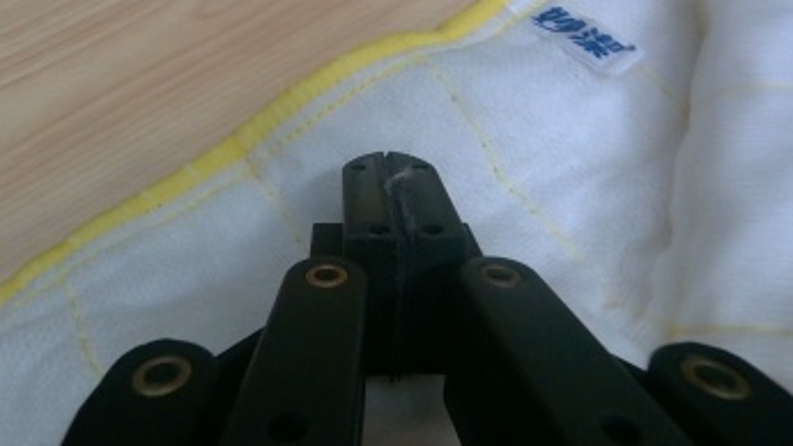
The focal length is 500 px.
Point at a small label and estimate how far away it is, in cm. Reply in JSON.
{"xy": [580, 35], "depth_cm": 12.9}
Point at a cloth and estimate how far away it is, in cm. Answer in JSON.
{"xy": [607, 104], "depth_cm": 12.1}
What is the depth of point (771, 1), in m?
0.124
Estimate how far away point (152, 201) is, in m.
0.117
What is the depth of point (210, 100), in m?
0.126
